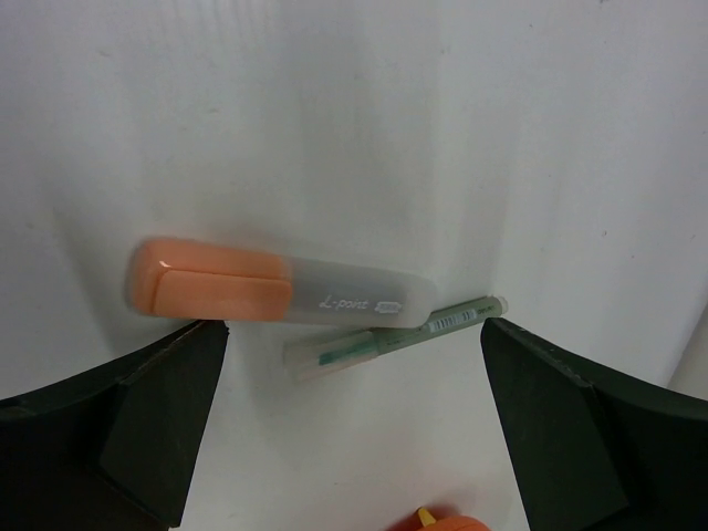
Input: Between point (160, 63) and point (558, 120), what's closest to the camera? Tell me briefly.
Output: That would be point (160, 63).
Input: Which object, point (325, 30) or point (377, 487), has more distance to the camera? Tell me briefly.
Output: Point (377, 487), by depth.
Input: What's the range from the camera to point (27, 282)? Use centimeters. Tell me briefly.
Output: Close to 11.6 cm.
